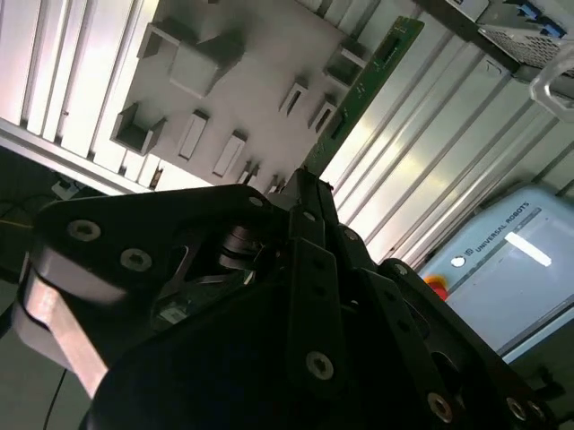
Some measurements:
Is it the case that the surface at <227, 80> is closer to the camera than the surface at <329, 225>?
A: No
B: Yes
A
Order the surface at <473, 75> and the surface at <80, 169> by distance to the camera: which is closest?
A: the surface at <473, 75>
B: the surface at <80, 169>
A
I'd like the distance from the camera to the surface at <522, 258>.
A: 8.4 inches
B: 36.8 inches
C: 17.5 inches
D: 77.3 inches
C
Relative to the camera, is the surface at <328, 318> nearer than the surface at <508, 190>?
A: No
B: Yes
B
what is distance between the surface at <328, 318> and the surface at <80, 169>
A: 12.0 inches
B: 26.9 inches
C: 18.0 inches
C
